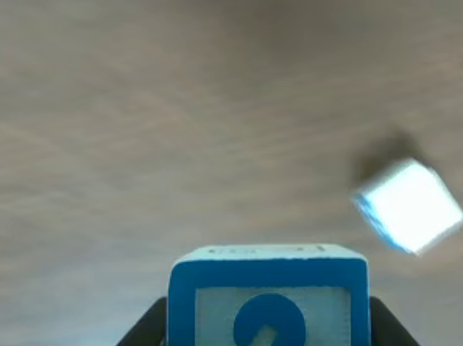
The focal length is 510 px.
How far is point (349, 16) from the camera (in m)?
0.271
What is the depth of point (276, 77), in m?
0.264
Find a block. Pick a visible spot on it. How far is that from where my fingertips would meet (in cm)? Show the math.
Where the fingertips would meet: at (259, 323), depth ≈ 9.5 cm
Block: at (268, 315), depth ≈ 7.3 cm
Forward = object depth − fingertip depth = 7.3 − 9.5 = -2.2 cm
Right of the fingertips ≈ 0.2 cm
Down from the fingertips ≈ -0.9 cm
Total distance = √(forward² + right² + down²) = √((-2.2)² + 0.2² + (-0.9)²) = 2.4 cm
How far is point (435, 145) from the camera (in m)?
0.267
